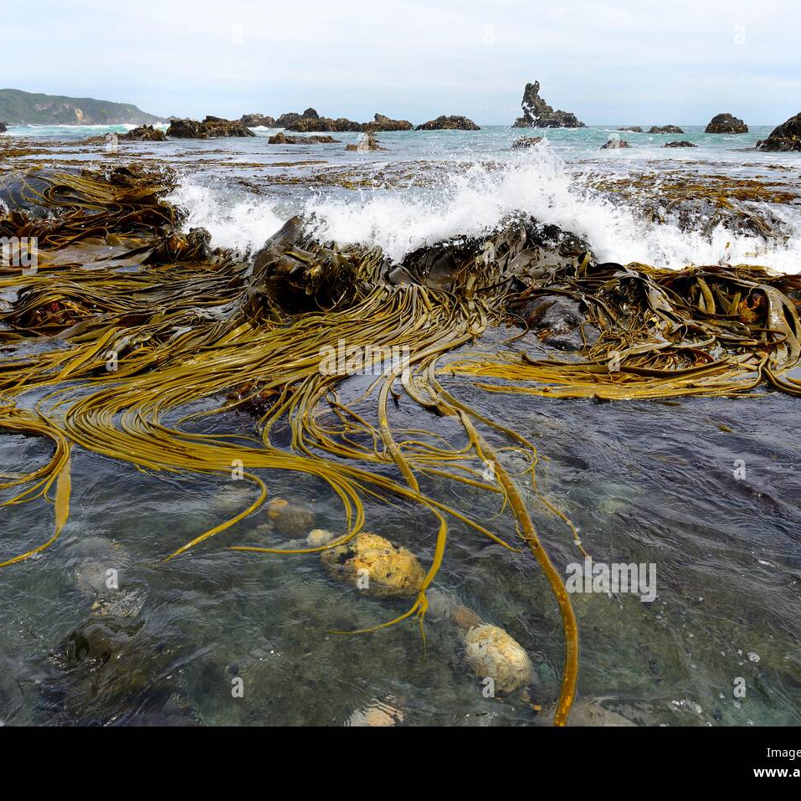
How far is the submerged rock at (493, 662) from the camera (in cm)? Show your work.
Edge pixels: (467, 631), (527, 685)
True size ≈ 28.3 cm
Apparent size = sqrt((527 - 467)^2 + (685 - 631)^2) = 81 px
Focal length ≈ 530 px
Distance from the camera = focal length * true size / apparent size = 530 * 28.3 / 81 = 185.2 cm
